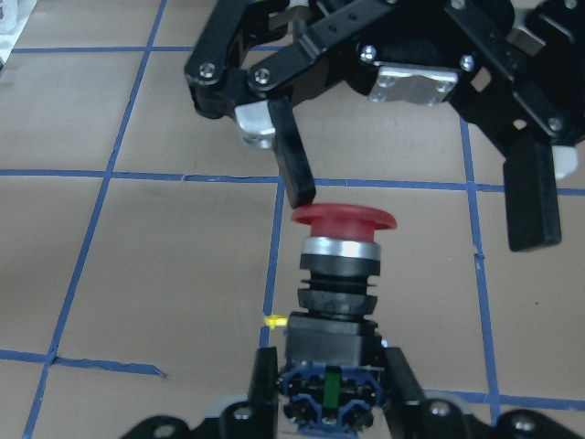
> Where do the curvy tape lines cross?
The tape lines aren't curvy; they are straight and cross to form a grid.
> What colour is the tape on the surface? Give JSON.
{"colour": "blue"}
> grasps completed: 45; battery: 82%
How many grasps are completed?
45 grasps
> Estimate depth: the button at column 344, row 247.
About 0.140 meters
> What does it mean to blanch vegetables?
Boil briefly, then cool in ice water
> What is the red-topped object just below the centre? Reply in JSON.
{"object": "push button"}
